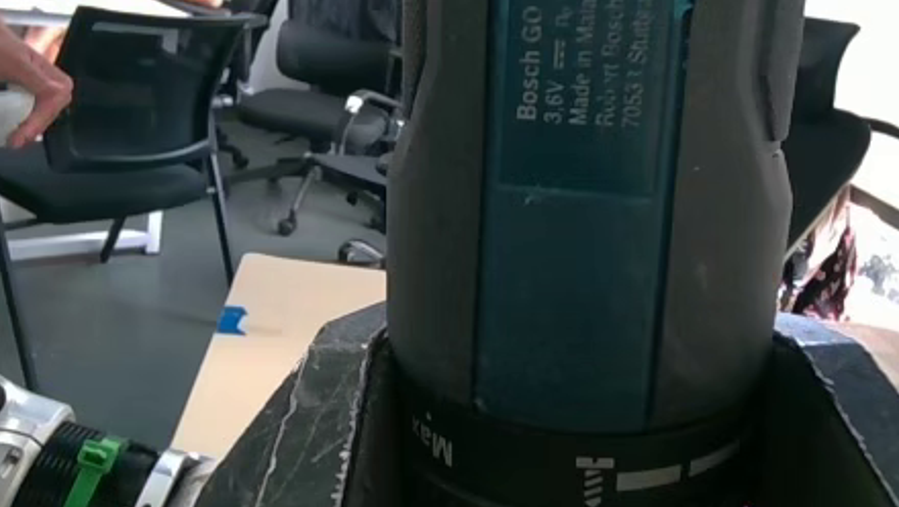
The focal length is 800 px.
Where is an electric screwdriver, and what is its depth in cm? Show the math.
Location: (589, 203)
Opposite edges: (389, 209), (785, 227)
Apparent size = √((785 - 389)² + (227 - 209)²) = 396 px
True size ≈ 3.5 cm
Depth = focal length × true size / apparent size = 800 × 3.5 / 396 = 7.1 cm
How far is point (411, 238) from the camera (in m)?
0.071
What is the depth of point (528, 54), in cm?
6.3
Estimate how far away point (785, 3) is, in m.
0.064
